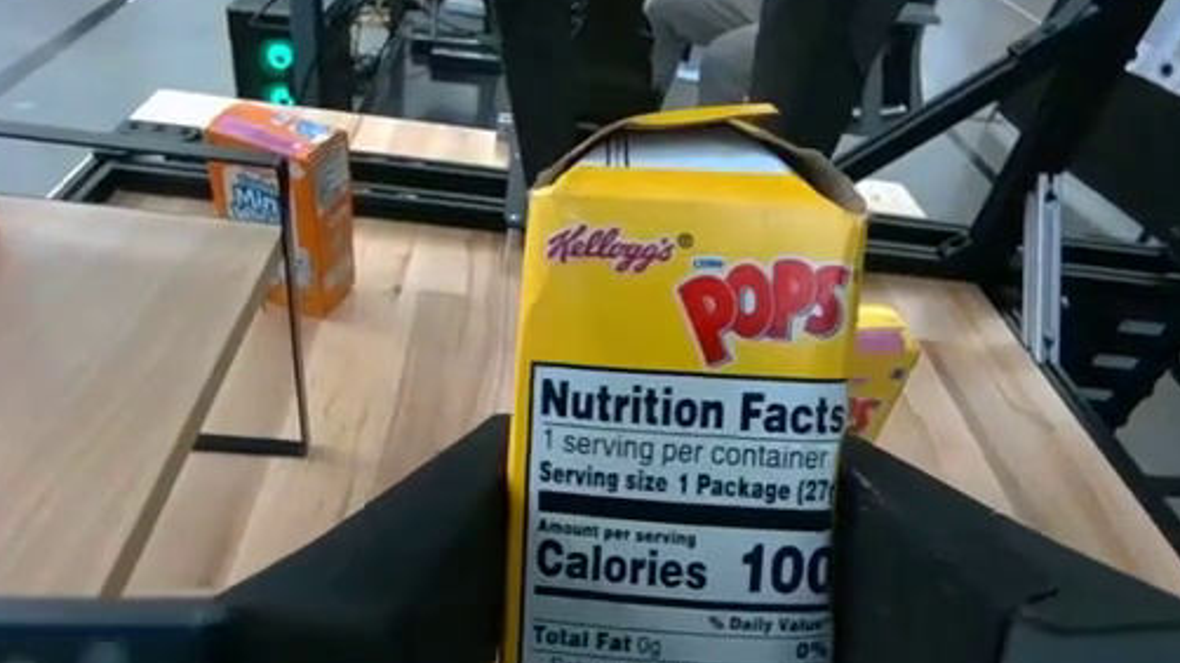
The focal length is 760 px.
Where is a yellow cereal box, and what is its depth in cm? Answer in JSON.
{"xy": [696, 222], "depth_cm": 8.0}
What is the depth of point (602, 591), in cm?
8.6
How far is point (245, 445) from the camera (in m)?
0.418
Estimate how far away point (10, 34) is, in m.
2.656
